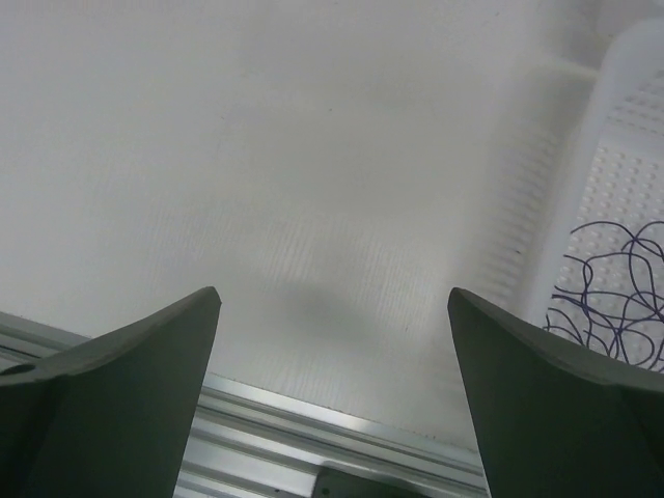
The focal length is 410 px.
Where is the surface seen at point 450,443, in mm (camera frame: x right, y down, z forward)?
(105, 169, 359)

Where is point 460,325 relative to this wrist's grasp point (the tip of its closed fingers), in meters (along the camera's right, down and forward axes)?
(0.045, 0.006, -0.012)

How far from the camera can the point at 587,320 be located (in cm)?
35.4

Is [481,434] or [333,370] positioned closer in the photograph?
[481,434]

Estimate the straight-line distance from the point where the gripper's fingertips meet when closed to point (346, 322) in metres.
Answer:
0.22

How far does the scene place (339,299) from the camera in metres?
0.36

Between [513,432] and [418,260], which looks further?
[418,260]

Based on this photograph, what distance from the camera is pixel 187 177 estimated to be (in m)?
0.37

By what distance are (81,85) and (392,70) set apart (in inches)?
11.41

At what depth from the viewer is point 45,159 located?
369 millimetres

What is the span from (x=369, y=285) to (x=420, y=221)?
74mm

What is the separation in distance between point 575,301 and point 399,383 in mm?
171

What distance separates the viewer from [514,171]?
36.9 centimetres

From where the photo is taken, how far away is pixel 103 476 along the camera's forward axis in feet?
0.26

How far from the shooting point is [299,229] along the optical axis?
1.201 feet

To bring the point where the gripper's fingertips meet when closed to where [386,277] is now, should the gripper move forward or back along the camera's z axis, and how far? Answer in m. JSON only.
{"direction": "forward", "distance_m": 0.215}

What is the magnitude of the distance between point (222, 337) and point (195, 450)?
0.338 ft

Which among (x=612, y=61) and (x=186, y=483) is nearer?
(x=612, y=61)

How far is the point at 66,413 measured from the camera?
0.07 meters

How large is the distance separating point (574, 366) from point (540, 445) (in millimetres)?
20

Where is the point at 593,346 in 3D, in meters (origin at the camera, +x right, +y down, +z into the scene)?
(0.230, 0.081, 0.353)

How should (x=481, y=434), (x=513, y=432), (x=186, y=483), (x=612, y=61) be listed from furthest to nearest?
1. (x=186, y=483)
2. (x=612, y=61)
3. (x=481, y=434)
4. (x=513, y=432)

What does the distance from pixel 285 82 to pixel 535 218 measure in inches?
10.28

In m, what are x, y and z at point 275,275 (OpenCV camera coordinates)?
(-0.052, 0.019, 0.364)

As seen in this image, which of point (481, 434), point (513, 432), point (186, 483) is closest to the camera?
point (513, 432)

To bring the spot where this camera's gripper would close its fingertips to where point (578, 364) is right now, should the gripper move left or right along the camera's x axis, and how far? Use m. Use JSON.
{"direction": "right", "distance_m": 0.049}

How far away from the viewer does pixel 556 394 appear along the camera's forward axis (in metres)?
0.08
